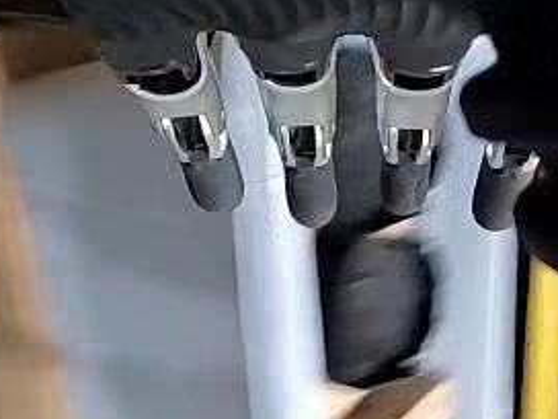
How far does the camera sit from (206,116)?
14.4 centimetres

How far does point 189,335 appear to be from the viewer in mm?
387

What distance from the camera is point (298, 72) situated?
14.1cm

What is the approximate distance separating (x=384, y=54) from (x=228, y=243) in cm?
22.3

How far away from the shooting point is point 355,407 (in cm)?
51.4

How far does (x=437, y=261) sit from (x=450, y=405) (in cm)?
14.2

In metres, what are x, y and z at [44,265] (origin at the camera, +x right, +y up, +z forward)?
(-0.165, -0.042, 0.477)

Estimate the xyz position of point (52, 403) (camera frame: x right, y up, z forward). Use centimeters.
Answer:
(-18.2, -15.6, 51.7)

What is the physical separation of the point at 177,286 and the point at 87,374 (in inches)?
5.56

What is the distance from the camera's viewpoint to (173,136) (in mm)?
148

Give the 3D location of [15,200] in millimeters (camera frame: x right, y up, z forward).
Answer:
(-181, 3, 479)

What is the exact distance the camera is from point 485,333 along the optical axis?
22.55 inches

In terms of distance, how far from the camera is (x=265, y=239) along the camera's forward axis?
322 mm

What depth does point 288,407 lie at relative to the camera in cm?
33.6

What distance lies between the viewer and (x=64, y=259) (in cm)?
46.0
